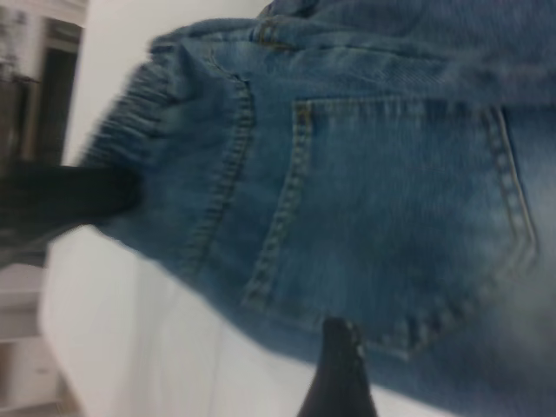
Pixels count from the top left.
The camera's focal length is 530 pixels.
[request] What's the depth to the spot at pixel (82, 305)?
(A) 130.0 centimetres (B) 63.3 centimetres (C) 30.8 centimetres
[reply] (B)
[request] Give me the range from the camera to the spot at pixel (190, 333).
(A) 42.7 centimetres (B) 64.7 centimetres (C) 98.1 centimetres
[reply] (A)
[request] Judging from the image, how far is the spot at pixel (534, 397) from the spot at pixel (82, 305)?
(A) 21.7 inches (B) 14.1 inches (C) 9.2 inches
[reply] (A)
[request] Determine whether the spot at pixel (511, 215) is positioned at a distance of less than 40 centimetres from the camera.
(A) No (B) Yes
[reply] (B)
